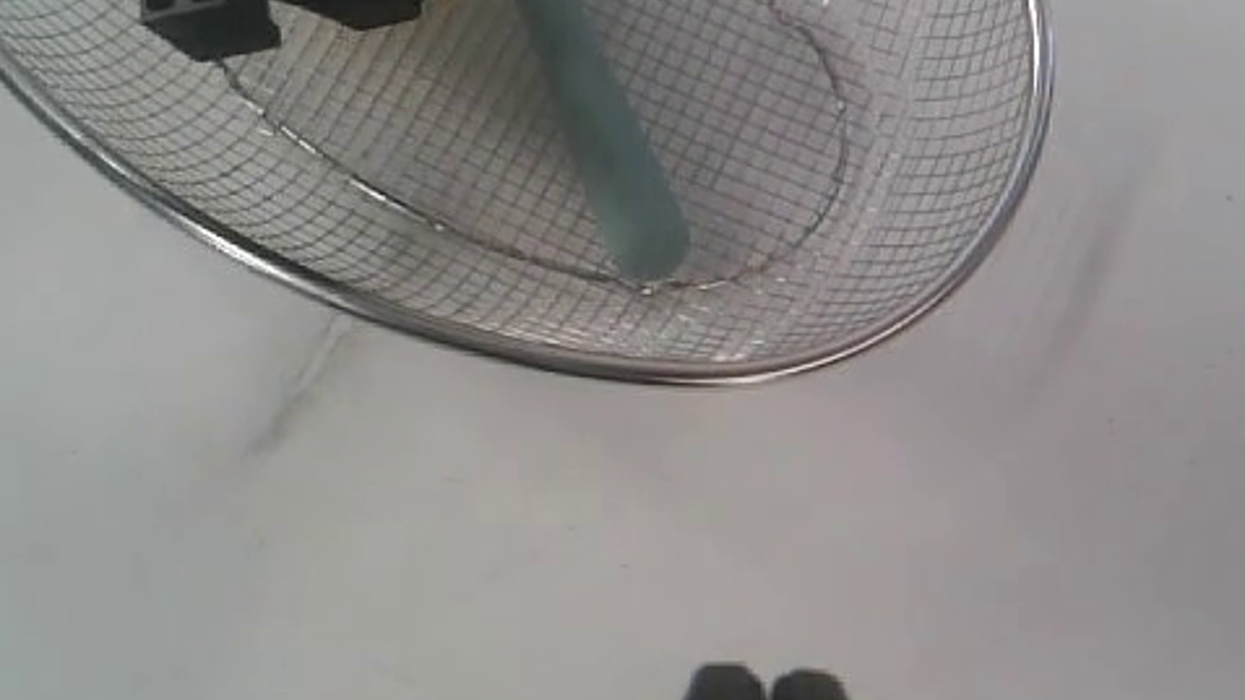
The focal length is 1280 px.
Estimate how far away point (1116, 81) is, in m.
0.42
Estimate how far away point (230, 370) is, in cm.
37.2
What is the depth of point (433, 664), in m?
0.36
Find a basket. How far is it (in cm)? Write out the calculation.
Location: (1037, 94)
Endpoints: (45, 122), (1048, 122)
Size in the image = 1048 - 45 = 1003 px
Actual size ≈ 25.6 cm
Distance = focal length × actual size / size in the image = 1280 × 25.6 / 1003 = 32.7 cm
